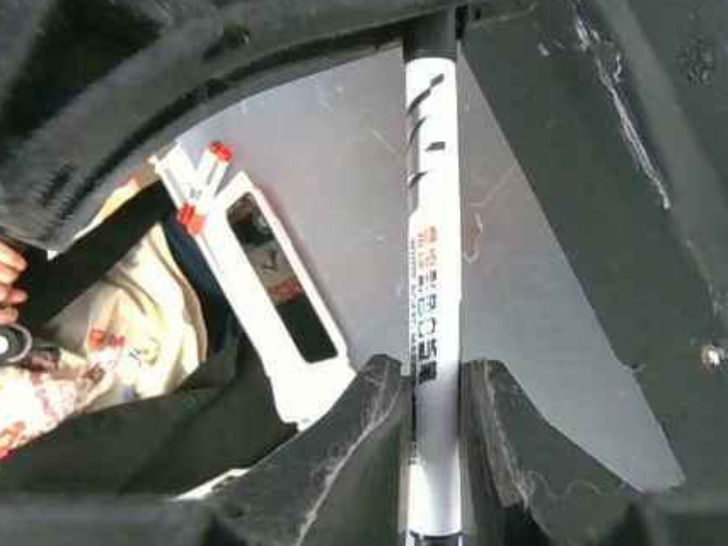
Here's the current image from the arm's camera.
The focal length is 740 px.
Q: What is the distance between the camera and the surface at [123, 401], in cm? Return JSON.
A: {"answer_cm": 91.2}
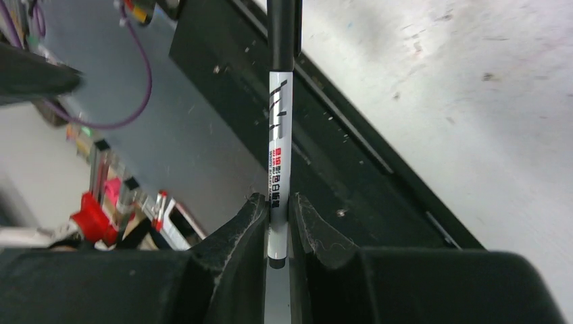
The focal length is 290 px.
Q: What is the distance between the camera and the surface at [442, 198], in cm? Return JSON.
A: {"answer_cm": 27.9}
